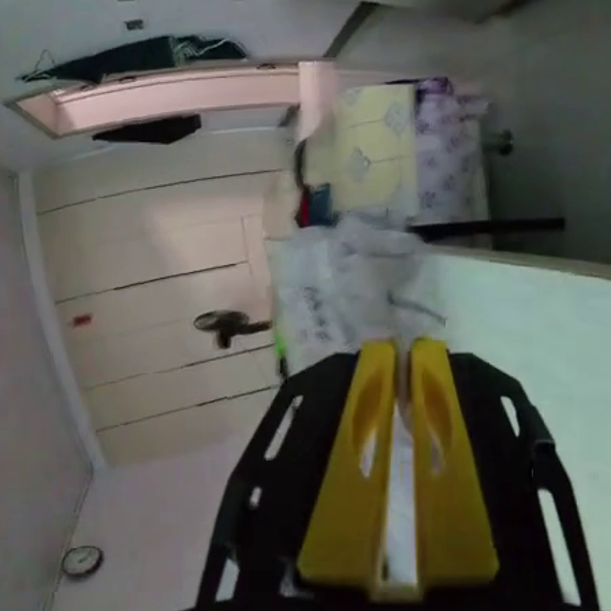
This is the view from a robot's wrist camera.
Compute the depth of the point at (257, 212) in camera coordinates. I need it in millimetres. Seen from the camera, the point at (257, 212) lies at a depth of 3497 mm.
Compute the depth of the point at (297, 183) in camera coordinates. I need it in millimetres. Seen from the camera, the point at (297, 183) lies at a depth of 1347 mm.
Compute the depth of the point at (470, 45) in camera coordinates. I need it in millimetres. Seen from the camera, the point at (470, 45) lies at a depth of 1008 mm.
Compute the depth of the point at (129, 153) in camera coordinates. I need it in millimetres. Seen from the camera, the point at (129, 153) lies at a depth of 3092 mm.
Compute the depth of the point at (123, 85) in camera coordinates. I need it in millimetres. Seen from the camera, the point at (123, 85) lies at a depth of 2465 mm.
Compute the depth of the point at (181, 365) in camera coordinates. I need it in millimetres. Seen from the camera, the point at (181, 365) lies at a depth of 3661 mm.
